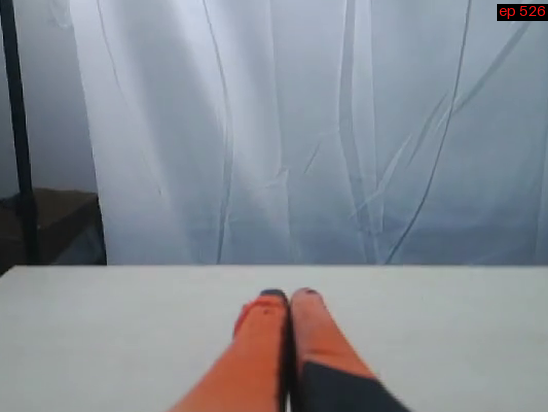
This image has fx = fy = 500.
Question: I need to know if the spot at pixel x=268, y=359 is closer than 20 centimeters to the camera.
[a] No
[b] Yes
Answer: b

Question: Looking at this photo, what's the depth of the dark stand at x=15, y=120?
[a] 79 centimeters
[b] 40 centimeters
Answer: a

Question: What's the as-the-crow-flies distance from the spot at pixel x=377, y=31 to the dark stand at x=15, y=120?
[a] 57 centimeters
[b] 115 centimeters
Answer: a

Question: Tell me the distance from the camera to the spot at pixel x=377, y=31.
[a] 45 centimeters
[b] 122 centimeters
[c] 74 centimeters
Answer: c

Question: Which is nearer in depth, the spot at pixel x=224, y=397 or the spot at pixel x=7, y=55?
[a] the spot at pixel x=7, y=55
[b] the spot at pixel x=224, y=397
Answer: b

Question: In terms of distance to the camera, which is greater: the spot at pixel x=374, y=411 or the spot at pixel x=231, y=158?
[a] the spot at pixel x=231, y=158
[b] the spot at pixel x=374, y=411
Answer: a

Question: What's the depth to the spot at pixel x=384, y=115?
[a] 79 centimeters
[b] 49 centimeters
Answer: a

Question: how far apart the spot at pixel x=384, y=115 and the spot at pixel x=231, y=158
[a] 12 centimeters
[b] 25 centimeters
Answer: b

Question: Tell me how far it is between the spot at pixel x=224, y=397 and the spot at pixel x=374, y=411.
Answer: 2 centimeters.

